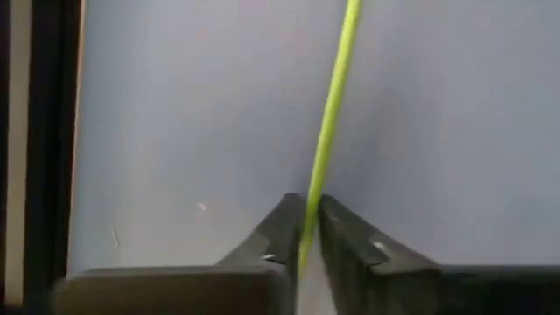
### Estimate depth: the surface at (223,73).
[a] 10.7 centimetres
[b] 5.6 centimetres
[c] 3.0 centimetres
[a] 10.7 centimetres

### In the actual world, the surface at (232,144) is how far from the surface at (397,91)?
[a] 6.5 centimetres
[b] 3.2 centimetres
[a] 6.5 centimetres

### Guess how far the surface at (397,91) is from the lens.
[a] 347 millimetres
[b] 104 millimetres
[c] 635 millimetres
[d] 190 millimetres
[b] 104 millimetres

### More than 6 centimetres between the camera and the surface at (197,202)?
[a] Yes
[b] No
[a] Yes

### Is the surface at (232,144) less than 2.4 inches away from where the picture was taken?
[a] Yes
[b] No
[b] No

